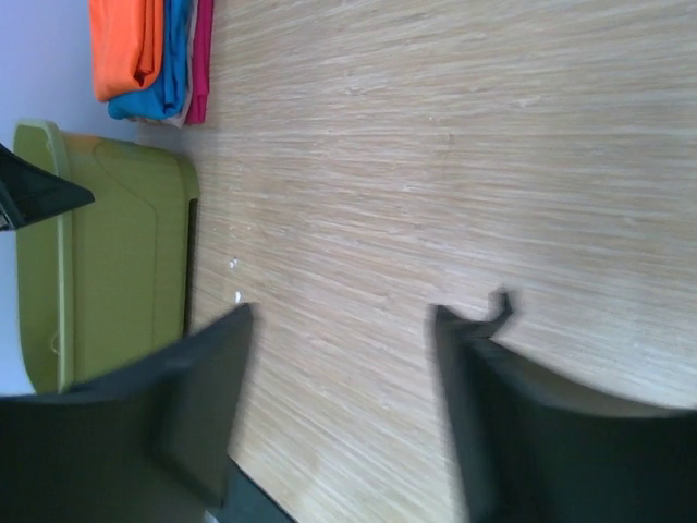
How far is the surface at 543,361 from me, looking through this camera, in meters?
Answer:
The distance from the camera to the surface at 543,361 is 0.273 meters.
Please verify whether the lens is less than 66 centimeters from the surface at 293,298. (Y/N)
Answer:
Y
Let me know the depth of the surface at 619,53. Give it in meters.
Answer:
From the viewpoint of this photo, the surface at 619,53 is 0.234 meters away.
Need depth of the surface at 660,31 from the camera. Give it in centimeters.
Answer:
The surface at 660,31 lies at roughly 22.1 centimeters from the camera.
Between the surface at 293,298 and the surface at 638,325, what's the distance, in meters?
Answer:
The surface at 638,325 lies at a distance from the surface at 293,298 of about 0.307 meters.
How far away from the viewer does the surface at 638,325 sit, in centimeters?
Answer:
The depth of the surface at 638,325 is 23.6 centimeters.
